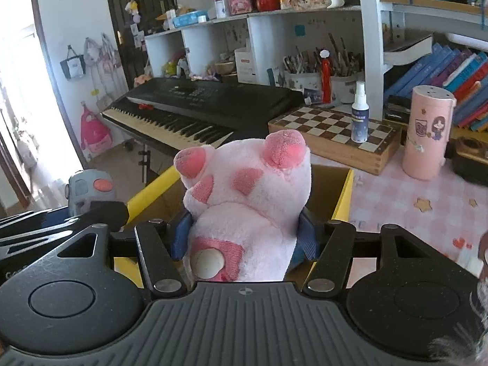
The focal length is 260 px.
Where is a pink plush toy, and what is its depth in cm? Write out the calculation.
Pixel: (249, 195)
Edge pixels: (190, 214), (306, 203)
Size in the image = sqrt((306 - 190)^2 + (214 - 203)^2) = 117 px
Real size ≈ 5.5 cm
Depth = focal length * real size / size in the image = 260 * 5.5 / 117 = 12.2 cm
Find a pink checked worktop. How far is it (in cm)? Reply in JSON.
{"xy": [411, 195], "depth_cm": 37.8}
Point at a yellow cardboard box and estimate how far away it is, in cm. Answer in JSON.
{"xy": [344, 195], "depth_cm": 26.0}
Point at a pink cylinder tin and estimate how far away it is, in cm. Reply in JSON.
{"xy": [428, 132], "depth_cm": 36.3}
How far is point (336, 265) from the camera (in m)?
0.065
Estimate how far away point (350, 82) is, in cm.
71.4
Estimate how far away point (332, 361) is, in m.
0.033
